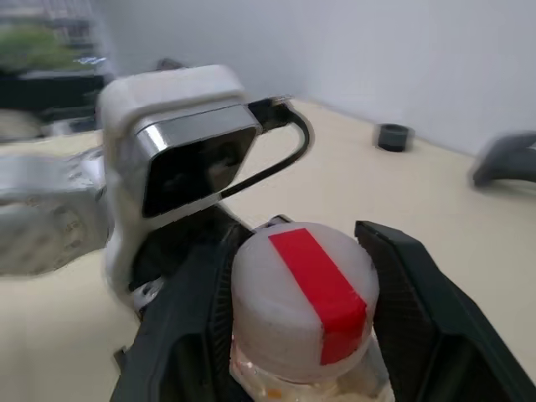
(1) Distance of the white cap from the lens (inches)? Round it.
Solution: 3 inches
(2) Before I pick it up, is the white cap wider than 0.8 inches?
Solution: yes
